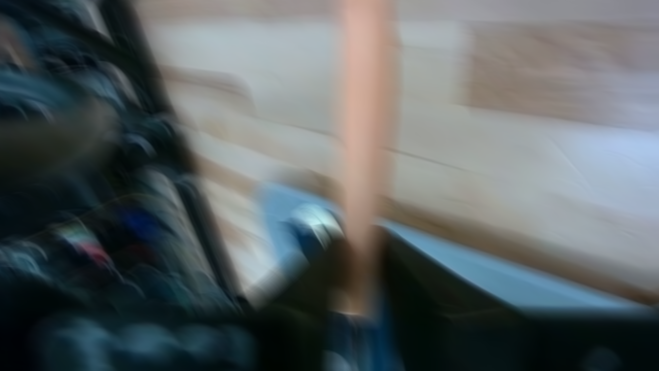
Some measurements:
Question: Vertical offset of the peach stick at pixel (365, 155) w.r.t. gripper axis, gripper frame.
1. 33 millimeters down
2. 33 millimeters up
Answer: 2

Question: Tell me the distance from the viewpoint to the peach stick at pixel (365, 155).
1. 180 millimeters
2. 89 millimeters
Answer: 2

